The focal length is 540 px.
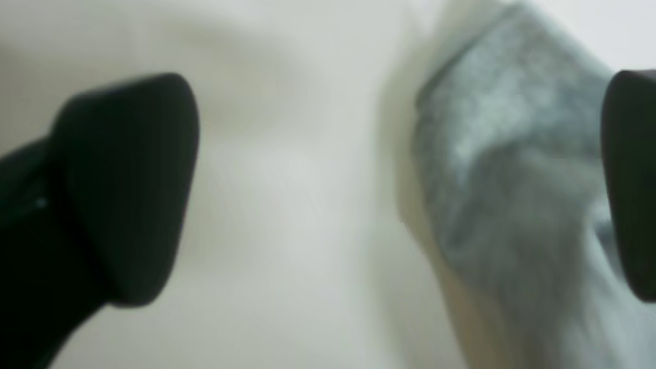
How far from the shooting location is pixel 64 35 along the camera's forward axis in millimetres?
230

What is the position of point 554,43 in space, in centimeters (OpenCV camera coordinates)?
(8.1, -5.0, 18.1)

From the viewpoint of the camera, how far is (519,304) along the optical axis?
0.171 metres

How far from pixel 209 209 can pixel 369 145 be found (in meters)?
0.062

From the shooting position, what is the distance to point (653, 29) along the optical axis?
17.6 cm

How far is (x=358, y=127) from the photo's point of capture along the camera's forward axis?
0.643 ft

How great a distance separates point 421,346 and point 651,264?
116mm

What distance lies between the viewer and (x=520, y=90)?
0.599ft

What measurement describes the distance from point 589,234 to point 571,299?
2.1 centimetres

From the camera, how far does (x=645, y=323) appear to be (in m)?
0.163

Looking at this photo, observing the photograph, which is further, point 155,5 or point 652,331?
point 155,5

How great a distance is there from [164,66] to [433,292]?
0.433 feet

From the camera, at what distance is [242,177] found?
20.3 centimetres

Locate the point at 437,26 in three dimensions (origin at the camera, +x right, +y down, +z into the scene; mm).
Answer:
(41, -59, 195)

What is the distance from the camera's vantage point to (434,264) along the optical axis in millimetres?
184

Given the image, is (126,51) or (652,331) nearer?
(652,331)

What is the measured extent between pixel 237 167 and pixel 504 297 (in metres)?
0.104

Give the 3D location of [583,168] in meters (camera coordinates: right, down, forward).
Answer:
(0.087, -0.005, 0.173)

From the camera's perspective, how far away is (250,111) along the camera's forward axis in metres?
0.206

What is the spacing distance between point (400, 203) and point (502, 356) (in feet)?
0.197
